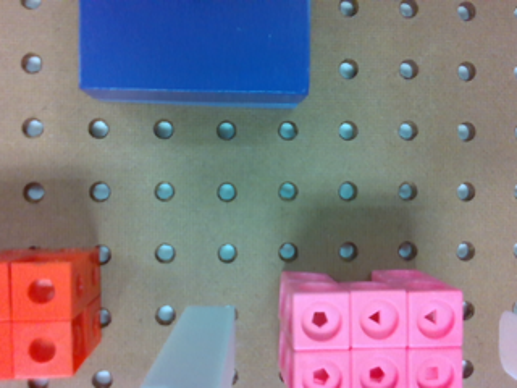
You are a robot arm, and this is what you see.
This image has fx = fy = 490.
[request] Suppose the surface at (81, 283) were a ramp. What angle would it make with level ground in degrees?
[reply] 89 degrees
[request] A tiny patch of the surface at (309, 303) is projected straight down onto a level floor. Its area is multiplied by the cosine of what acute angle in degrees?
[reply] 7 degrees
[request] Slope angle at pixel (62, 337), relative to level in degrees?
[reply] 3 degrees
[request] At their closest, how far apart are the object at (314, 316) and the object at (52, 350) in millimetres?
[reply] 70 millimeters
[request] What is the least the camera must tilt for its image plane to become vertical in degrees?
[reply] 85 degrees
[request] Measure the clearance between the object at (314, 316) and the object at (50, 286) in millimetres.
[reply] 70 millimeters
